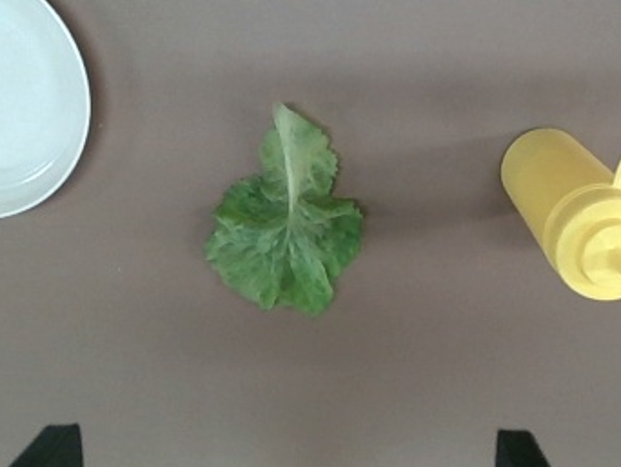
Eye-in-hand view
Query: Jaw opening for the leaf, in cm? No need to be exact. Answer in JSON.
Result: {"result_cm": 11}
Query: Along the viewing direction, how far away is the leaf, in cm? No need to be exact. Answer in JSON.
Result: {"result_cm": 55}
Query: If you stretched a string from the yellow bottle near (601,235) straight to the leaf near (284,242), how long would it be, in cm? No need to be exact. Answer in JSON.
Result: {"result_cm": 25}
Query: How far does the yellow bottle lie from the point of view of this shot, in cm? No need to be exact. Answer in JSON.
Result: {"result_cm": 38}
